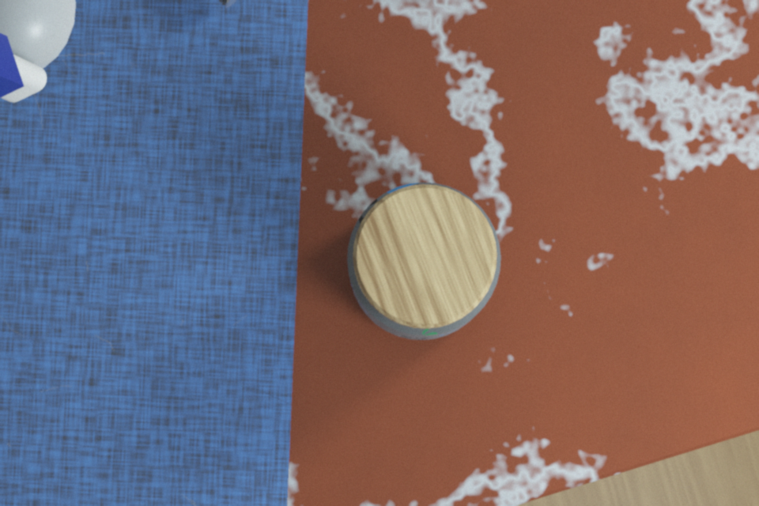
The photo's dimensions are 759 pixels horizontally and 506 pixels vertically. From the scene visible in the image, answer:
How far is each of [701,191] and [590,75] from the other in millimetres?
90

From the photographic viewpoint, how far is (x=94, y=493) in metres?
1.041

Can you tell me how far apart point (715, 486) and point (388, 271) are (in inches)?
36.39

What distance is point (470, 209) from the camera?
3.138 feet

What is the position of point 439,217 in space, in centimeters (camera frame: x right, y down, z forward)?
(3.0, -1.8, 95.6)

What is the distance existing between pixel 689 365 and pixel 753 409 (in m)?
0.043

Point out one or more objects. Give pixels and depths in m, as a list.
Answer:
- jar (423, 260): 0.954 m

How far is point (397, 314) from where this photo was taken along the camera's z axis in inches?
37.49

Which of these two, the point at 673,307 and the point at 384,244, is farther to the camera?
the point at 673,307

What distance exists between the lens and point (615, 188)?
3.464ft

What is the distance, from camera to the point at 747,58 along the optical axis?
106.2 centimetres

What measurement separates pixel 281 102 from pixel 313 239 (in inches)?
3.14

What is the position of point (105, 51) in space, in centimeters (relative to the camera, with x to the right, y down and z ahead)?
(-15.5, -11.3, 106.1)

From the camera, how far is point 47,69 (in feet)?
3.478

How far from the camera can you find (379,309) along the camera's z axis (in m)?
0.954

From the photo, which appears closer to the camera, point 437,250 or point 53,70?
point 437,250

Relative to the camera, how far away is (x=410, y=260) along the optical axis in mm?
954
